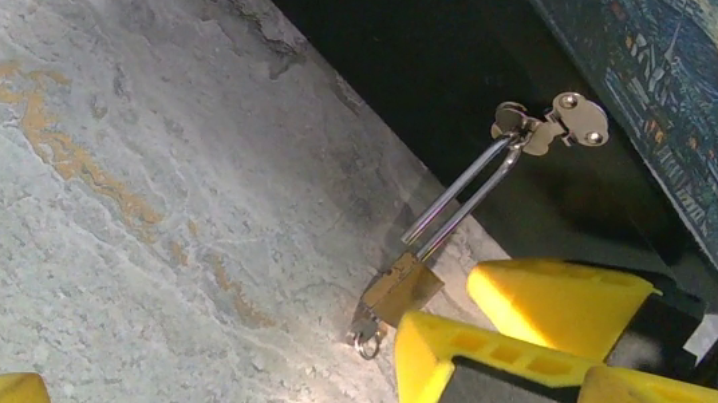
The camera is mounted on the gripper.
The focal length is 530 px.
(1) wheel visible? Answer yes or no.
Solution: no
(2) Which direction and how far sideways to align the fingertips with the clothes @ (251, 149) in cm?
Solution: I can't see the clothes here.
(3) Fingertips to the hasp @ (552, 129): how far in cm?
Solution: ~11.8 cm
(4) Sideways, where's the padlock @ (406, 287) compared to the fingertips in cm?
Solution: 3.9 cm to the right
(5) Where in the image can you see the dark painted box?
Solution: (403, 0)
